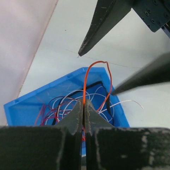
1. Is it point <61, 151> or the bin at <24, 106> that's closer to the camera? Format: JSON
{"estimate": "point <61, 151>"}
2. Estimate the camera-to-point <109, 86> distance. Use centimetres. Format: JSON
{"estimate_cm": 30.4}
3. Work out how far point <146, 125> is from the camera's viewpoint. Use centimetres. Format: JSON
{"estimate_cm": 32.0}
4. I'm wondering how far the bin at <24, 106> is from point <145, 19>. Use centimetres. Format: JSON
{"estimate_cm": 31.2}
